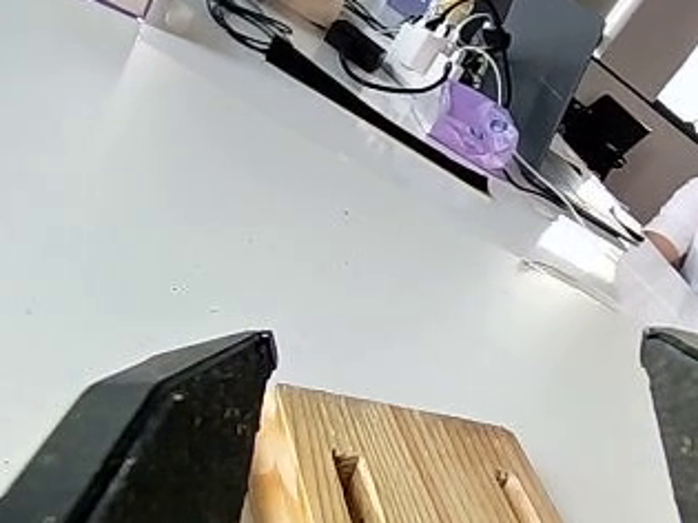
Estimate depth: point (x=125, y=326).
About 27 cm.
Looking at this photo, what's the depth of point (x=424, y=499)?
About 23 cm.
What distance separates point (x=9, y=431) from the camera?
About 21 cm.
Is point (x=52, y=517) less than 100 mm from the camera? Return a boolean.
True
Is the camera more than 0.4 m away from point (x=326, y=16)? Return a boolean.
True
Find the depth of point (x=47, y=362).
About 24 cm.
